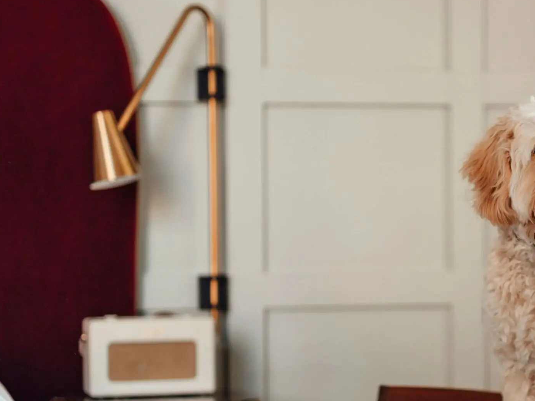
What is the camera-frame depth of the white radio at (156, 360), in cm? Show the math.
Edges: (79, 351), (217, 346)
Actual span across the view ≈ 35.8 cm
Span in pixels = √((217 - 79)² + (351 - 346)²) = 138 px
Focal length ≈ 990 px
Distance from the camera = focal length × actual span / span in pixels = 990 × 35.8 / 138 = 256.8 cm
